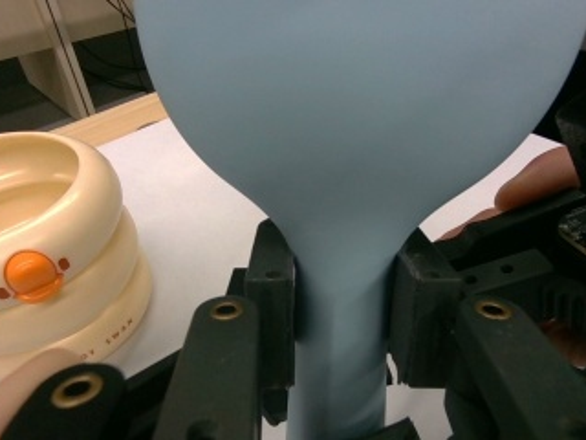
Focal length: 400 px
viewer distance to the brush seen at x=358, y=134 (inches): 2.6
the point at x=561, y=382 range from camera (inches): 2.0
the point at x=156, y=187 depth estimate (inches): 13.2
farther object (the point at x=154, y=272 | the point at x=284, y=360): point at x=154, y=272
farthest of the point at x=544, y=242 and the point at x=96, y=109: point at x=96, y=109
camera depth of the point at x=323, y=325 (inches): 3.4
